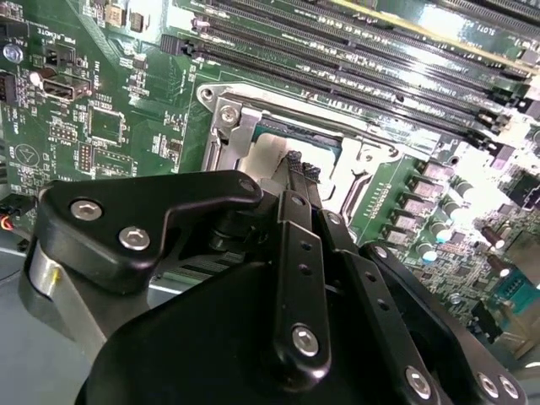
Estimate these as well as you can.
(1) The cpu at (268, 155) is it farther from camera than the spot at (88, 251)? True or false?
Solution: True.
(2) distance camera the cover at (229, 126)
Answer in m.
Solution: 0.156
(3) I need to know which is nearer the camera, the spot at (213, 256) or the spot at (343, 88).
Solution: spot at (213, 256)
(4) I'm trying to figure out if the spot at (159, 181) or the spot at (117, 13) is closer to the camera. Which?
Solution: spot at (159, 181)
